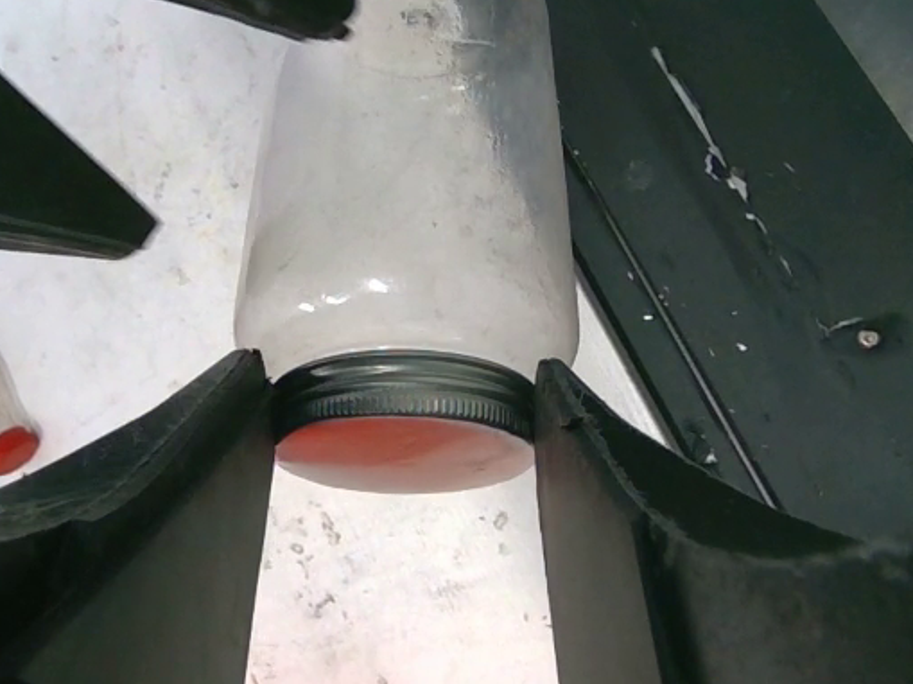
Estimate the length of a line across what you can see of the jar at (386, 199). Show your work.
Real span: about 6.4 cm
Edges: (253, 199), (565, 199)
Span in the image = 565 - 253 = 312 px
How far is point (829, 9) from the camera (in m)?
0.350
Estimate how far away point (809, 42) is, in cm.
35.4
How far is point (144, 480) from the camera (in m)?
0.085
